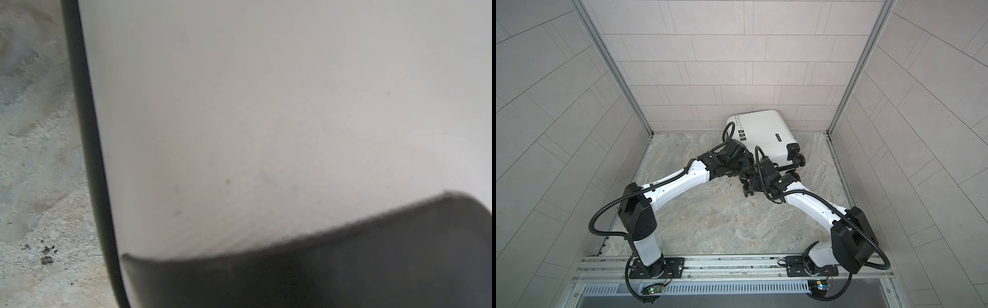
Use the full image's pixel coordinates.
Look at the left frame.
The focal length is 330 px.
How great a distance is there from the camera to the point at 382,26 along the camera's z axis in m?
0.061

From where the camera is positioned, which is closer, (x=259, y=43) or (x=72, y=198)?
(x=259, y=43)

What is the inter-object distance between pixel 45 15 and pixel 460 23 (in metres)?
0.251

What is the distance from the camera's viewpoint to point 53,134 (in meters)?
0.239

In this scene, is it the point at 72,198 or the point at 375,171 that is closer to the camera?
the point at 375,171

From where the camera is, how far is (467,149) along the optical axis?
0.063 meters

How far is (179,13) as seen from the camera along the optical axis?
0.203 feet

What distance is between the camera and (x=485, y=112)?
2.66 inches

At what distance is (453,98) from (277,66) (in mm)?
40

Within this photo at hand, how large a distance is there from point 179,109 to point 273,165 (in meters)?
0.019

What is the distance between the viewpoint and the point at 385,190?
0.054 m

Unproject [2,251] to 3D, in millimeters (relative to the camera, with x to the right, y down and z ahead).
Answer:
(-142, 56, 224)

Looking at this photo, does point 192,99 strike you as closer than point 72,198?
Yes

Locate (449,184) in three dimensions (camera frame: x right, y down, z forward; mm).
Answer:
(41, 6, 59)

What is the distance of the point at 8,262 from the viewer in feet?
0.736

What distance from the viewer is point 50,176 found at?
23.6cm
